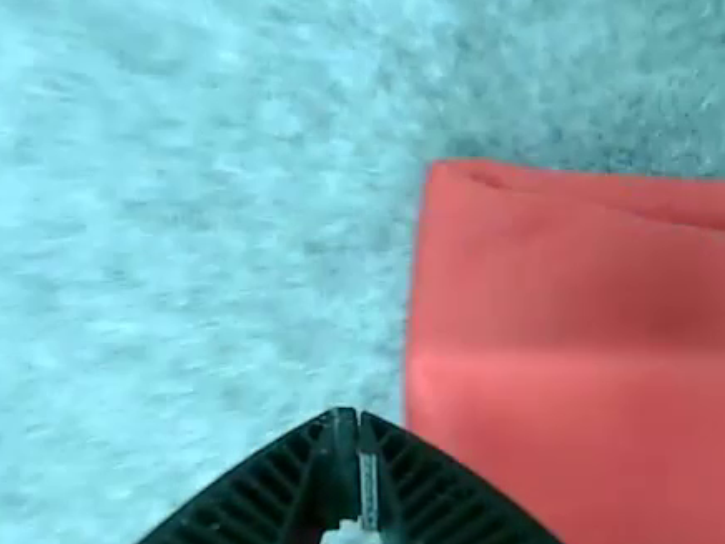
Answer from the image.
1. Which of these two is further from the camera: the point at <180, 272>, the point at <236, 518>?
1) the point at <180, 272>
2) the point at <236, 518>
1
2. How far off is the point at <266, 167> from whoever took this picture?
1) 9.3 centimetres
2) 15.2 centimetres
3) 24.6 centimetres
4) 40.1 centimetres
2
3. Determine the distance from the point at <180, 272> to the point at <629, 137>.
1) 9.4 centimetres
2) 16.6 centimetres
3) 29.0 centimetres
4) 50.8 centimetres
1
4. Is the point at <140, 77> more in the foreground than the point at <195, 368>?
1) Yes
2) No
1
